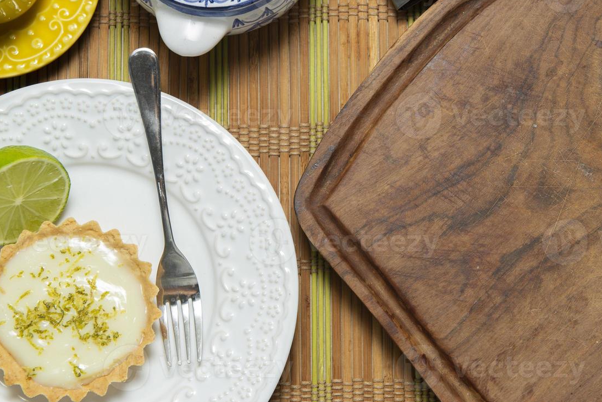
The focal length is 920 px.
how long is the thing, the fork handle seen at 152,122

9.7 cm.

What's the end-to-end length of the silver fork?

15.5 cm.

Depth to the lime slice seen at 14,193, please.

43.6 cm.

